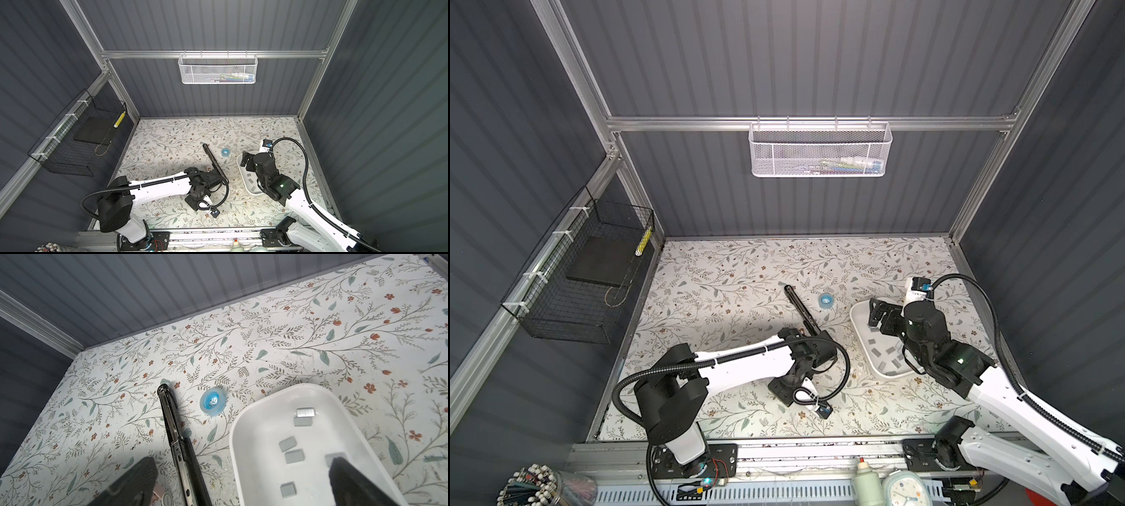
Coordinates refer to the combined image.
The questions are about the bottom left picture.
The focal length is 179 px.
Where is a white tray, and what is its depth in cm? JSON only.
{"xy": [260, 425], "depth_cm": 30.4}
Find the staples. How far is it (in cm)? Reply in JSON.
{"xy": [294, 456], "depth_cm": 27.5}
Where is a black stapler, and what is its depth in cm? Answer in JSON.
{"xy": [177, 444], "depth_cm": 32.9}
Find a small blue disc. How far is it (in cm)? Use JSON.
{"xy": [212, 401], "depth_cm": 37.8}
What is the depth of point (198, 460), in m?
0.327
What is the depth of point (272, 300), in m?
0.498
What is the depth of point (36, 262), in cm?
48.7
